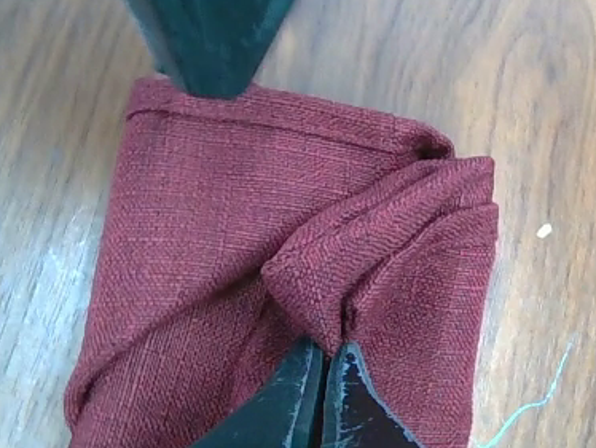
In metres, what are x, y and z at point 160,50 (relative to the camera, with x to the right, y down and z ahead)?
(-0.020, -0.026, 0.097)

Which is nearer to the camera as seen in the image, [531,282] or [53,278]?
[53,278]

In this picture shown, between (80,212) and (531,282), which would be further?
(531,282)

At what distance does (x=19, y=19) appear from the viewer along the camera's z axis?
16.2 cm

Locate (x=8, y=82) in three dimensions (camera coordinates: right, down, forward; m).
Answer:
(-0.070, -0.034, 0.159)

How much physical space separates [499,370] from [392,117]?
0.079 metres

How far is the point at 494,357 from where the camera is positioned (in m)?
0.174

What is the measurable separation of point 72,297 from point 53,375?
0.73 inches

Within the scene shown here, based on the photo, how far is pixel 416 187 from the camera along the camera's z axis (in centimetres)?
15.5

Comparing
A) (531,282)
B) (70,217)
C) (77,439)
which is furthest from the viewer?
(531,282)

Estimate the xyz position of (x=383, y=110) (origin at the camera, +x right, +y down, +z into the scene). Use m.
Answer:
(0.025, -0.033, 0.180)

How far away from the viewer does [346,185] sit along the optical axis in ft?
0.519

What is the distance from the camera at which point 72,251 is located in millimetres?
155

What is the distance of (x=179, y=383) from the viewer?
140 millimetres

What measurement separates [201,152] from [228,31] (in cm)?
5.9

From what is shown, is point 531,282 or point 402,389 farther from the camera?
point 531,282

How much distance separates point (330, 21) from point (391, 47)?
0.76 inches

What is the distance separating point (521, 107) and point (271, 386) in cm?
12.9

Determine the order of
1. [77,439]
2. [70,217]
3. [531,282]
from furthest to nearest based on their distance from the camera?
[531,282] > [70,217] > [77,439]

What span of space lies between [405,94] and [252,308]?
80 millimetres

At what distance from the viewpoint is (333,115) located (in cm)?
16.0

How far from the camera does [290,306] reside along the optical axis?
0.141 m

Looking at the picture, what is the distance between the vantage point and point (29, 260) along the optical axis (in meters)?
0.153
